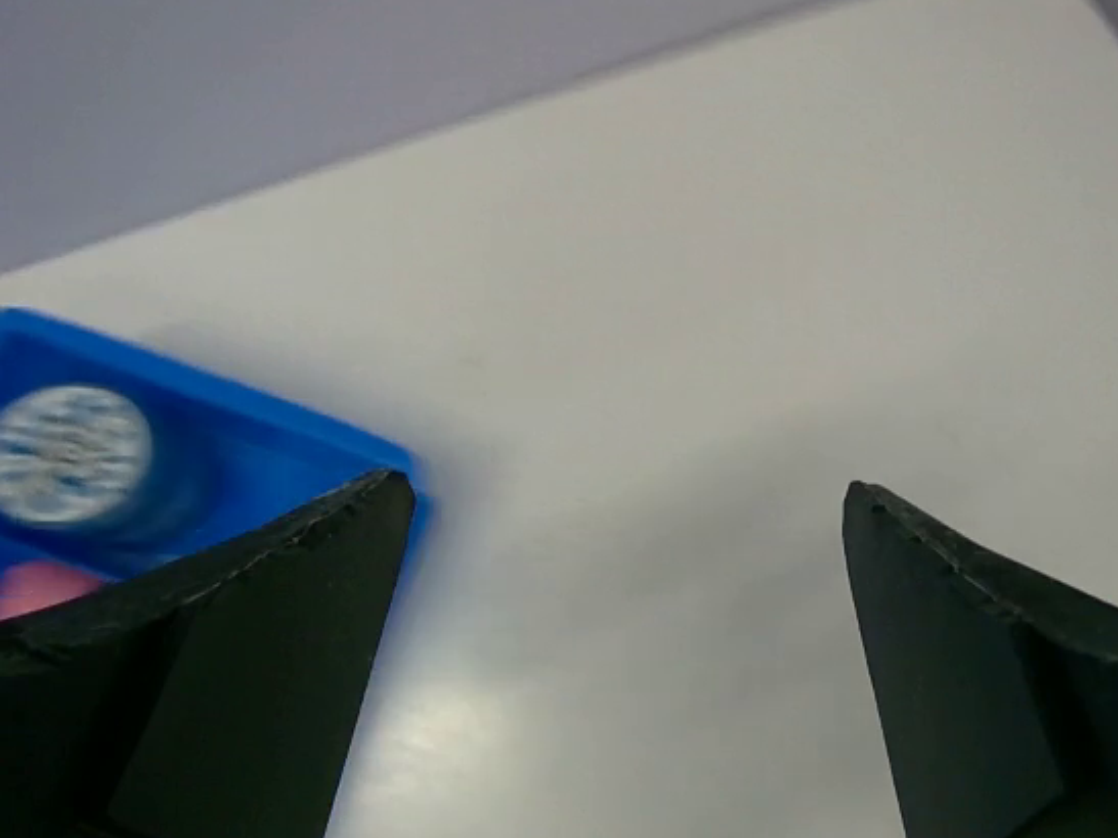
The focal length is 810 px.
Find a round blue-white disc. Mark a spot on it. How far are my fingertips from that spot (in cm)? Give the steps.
Where the fingertips would meet: pixel (621, 496), depth ≈ 14.9 cm
Round blue-white disc: pixel (74, 440), depth ≈ 33.2 cm
Ahead = object depth − fingertip depth = 33.2 − 14.9 = 18.3 cm
Right of the fingertips ≈ -23.6 cm
Down from the fingertips ≈ -0.2 cm
Straight-line distance = √(ahead² + right² + down²) = √(18.3² + (-23.6)² + (-0.2)²) = 29.9 cm
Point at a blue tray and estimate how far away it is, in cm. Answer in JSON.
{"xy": [283, 440], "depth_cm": 34.2}
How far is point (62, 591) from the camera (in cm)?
34.3
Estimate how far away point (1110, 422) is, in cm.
49.0
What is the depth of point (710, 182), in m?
0.50
